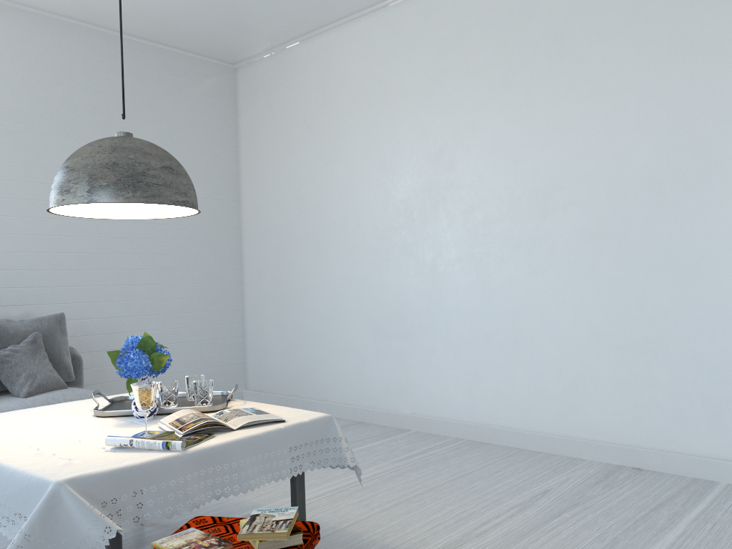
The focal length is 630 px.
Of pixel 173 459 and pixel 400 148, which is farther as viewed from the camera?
pixel 400 148

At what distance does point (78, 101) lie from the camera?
567cm

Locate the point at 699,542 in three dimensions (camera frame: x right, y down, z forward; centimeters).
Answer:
(156, 120, 296)

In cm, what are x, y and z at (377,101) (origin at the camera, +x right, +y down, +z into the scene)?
(10, -162, 558)

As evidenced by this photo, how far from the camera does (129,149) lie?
2462 millimetres

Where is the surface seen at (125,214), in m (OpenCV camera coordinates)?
(-1.11, -0.33, 2.92)

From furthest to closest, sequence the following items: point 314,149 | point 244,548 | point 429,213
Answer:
point 314,149
point 429,213
point 244,548

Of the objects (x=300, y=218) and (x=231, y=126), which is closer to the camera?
(x=300, y=218)

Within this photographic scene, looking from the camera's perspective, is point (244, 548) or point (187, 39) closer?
point (244, 548)

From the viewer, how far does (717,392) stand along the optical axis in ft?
12.6

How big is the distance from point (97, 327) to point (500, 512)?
402 centimetres

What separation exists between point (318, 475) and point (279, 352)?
2505 millimetres

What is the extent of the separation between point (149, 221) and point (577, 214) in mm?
3983

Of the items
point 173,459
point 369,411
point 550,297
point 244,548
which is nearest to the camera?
point 244,548

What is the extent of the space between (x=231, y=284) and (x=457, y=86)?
10.7 feet

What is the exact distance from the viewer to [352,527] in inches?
129

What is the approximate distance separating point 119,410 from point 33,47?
4090 mm

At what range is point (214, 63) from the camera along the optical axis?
6746mm

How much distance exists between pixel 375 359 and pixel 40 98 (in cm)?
366

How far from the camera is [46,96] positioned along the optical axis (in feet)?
17.9

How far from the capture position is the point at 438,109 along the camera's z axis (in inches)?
202

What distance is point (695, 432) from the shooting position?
3.91m

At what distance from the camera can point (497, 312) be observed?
15.8ft
